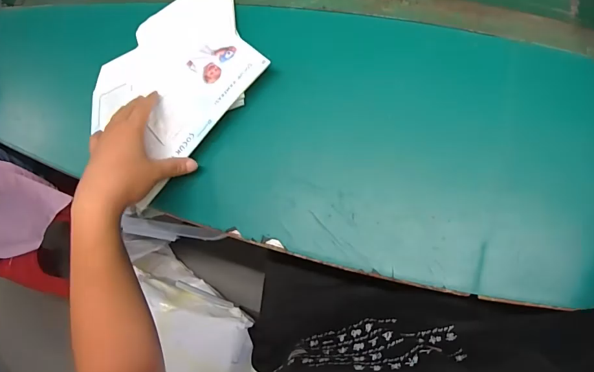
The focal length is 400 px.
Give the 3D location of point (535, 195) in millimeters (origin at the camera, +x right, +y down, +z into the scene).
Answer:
(252, 16, 370)

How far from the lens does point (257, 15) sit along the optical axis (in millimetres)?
503

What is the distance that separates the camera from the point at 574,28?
1.289 ft

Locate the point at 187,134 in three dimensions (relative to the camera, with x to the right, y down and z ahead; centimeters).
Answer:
(-13.3, -5.9, 46.5)

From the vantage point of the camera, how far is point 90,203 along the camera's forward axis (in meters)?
0.353

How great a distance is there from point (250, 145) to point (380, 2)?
24.5 cm

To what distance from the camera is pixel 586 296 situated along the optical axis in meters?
0.328

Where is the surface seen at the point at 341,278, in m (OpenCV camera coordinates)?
(0.062, 0.133, 0.559)

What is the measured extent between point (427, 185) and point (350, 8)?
247mm

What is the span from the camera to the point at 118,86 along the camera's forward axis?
0.526 m

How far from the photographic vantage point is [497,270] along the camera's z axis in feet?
1.199

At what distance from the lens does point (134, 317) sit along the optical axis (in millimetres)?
373

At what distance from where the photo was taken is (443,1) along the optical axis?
444 millimetres

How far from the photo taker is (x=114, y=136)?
408mm
